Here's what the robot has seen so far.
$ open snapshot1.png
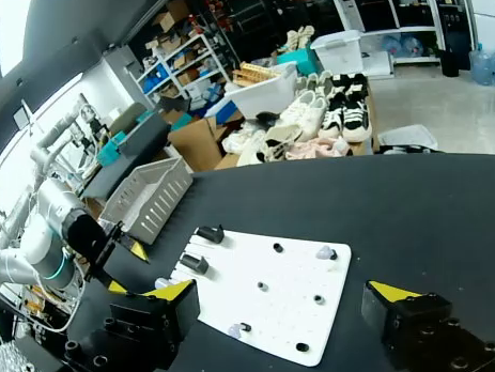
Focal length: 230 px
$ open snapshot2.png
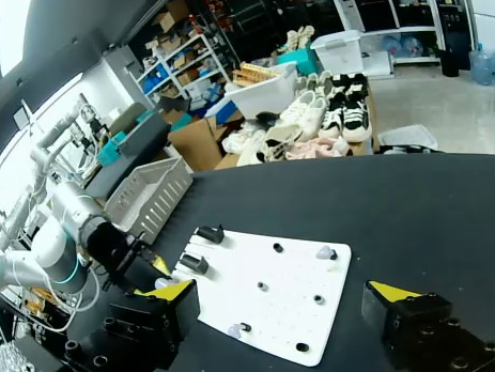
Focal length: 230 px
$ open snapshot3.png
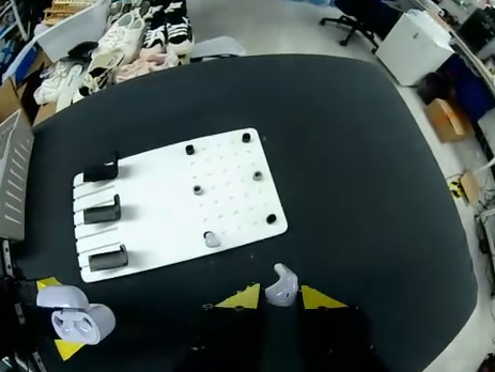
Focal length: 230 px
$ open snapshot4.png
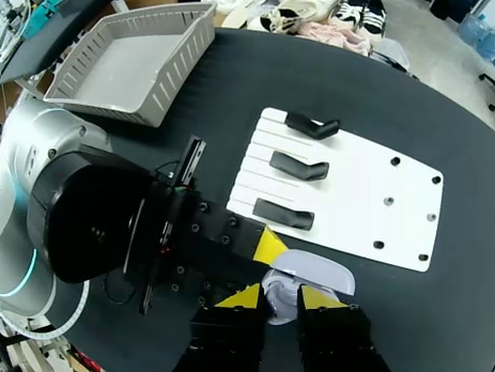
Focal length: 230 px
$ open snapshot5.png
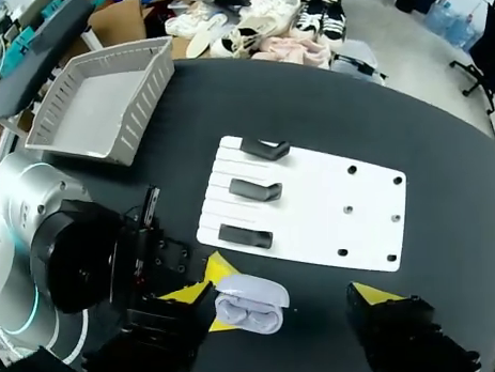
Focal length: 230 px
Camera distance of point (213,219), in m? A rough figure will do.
0.3 m

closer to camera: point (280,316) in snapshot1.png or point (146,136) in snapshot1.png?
point (280,316) in snapshot1.png

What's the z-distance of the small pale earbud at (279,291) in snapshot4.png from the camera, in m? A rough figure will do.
0.1 m

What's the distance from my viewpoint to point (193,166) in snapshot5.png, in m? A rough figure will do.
0.3 m

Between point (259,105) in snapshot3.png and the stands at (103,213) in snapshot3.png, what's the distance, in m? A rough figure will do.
0.3 m

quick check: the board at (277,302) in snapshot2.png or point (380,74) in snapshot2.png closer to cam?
the board at (277,302) in snapshot2.png

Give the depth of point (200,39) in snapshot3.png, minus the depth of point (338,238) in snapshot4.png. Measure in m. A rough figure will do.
1.3 m

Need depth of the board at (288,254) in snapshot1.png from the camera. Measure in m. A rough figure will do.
0.3 m

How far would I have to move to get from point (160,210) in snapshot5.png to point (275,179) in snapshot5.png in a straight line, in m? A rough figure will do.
0.2 m

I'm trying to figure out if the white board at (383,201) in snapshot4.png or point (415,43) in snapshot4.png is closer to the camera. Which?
the white board at (383,201) in snapshot4.png

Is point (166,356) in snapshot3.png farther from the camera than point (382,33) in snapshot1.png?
no

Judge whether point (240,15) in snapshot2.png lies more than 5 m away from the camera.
no

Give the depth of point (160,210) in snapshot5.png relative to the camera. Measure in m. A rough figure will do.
0.3 m

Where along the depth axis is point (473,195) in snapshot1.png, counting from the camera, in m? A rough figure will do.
0.2 m

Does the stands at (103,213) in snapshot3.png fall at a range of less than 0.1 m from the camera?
no

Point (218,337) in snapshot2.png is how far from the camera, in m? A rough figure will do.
0.3 m

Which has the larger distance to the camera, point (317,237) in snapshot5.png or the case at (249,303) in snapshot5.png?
point (317,237) in snapshot5.png

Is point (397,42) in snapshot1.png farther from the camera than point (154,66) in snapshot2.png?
no

